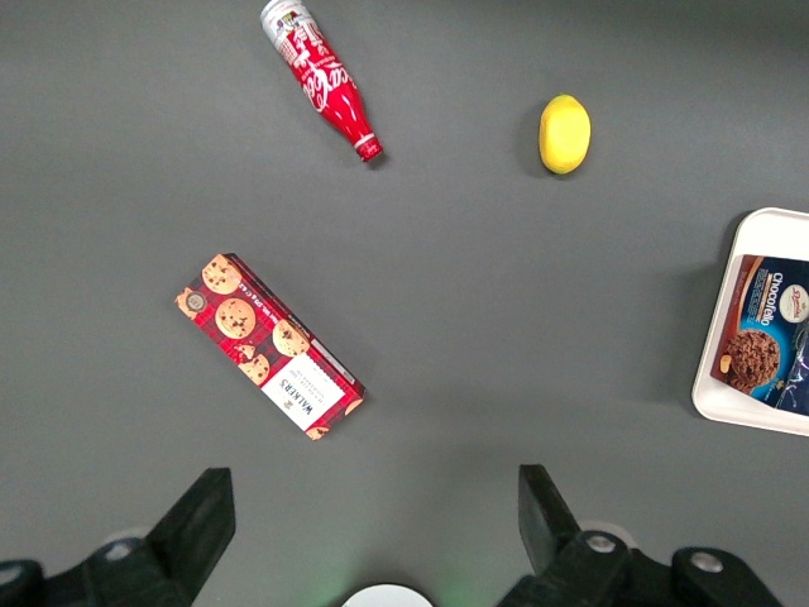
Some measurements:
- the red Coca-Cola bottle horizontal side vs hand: Left
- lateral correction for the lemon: Right
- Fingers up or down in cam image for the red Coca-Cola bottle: Up
